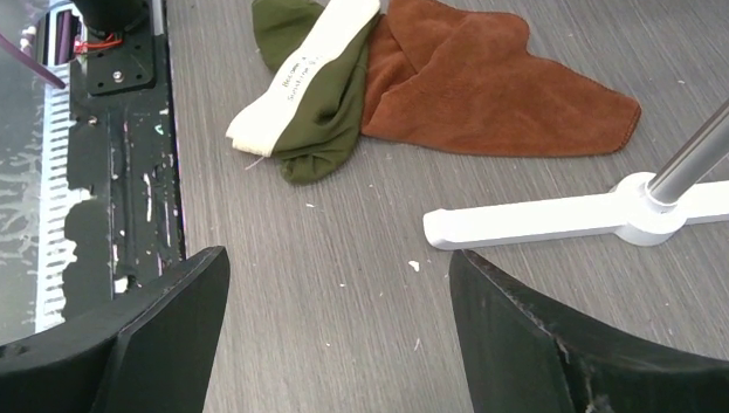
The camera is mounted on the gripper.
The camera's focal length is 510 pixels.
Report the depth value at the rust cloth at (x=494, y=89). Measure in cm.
45.7 centimetres.
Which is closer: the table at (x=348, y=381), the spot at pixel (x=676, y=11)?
The table at (x=348, y=381).
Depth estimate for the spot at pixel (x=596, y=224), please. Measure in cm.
42.0 centimetres.
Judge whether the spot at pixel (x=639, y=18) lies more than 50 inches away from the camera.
No.
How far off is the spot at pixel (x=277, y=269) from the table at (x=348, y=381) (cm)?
10.9 centimetres.
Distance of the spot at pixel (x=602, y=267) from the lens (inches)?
16.7 inches.
